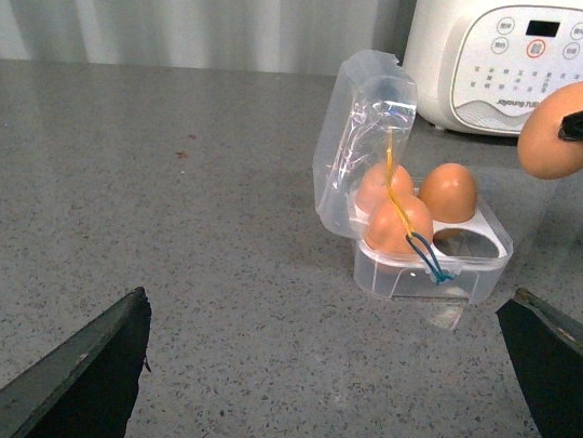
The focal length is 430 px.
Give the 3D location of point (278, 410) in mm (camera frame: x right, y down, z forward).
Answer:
(-7, 93, 211)

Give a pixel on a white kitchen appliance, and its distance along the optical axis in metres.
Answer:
[514,38], 0.442 metres

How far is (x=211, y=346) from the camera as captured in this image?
0.792 feet

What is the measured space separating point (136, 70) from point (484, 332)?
68.0cm

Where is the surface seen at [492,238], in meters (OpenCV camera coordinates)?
(0.131, 0.013, 0.282)

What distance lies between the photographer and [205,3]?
691 mm

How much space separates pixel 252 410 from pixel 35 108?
0.517 metres

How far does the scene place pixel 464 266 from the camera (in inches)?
10.35

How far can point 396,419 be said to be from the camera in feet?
0.691

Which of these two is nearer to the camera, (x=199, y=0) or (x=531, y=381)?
(x=531, y=381)

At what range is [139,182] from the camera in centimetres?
39.6

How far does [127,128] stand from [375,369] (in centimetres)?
40.8

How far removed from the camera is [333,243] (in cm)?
32.8

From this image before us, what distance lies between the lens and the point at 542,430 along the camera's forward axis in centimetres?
9.1

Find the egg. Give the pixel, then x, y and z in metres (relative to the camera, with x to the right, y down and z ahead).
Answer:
[556, 129], at (0.145, -0.049, 0.235)

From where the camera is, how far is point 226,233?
333mm

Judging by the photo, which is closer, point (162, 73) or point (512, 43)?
point (512, 43)

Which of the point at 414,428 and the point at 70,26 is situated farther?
the point at 70,26

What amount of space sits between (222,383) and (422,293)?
137 mm

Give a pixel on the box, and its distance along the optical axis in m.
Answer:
(404, 276), 0.268 m
